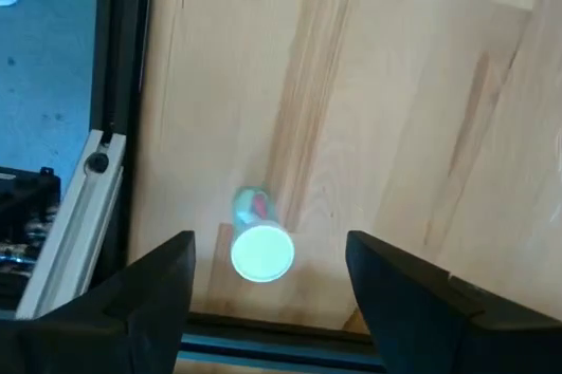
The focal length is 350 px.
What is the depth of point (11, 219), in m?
0.28
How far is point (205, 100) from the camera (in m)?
0.19
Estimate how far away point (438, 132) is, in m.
0.20
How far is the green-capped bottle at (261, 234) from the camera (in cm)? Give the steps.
True size: about 2.3 cm
Opposite edges: (234, 234), (289, 234)
Size in pixels = 289 - 234 = 55 px
Depth = focal length * true size / size in pixels = 350 * 2.3 / 55 = 14.6 cm
